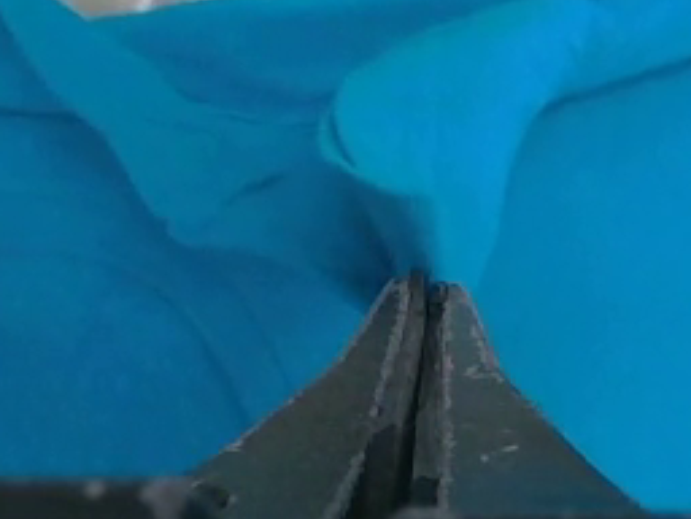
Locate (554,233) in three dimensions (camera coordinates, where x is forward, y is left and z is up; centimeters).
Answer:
(36.7, -7.4, 0.9)

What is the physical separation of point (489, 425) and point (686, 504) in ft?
1.054

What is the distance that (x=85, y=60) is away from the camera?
297mm

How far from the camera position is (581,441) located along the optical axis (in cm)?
36.9

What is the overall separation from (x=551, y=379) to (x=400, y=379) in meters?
0.268

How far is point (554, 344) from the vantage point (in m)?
0.366

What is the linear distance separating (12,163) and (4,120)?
0.040ft

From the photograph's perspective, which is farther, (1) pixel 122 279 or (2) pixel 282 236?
(1) pixel 122 279

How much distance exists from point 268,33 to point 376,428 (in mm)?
251

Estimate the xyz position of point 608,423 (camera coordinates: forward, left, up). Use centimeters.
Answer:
(37.3, -9.4, -5.8)

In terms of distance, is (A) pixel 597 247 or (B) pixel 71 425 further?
(A) pixel 597 247

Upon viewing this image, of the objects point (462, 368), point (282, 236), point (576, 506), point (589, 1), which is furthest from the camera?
point (589, 1)

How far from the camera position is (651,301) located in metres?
0.381

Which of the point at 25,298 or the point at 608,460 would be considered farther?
the point at 608,460

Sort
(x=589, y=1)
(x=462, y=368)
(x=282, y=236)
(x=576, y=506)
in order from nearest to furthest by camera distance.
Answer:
(x=576, y=506)
(x=462, y=368)
(x=282, y=236)
(x=589, y=1)

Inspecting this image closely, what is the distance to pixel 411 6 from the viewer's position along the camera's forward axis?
0.346m

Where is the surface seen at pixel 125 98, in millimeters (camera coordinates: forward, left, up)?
(293, 59, 44)

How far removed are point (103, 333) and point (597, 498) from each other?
0.813 ft

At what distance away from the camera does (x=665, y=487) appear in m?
0.381

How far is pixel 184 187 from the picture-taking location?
28.5 centimetres

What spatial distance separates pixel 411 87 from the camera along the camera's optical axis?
263 millimetres

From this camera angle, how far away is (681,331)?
38.6 centimetres

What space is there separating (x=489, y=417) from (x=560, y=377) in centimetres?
27.9
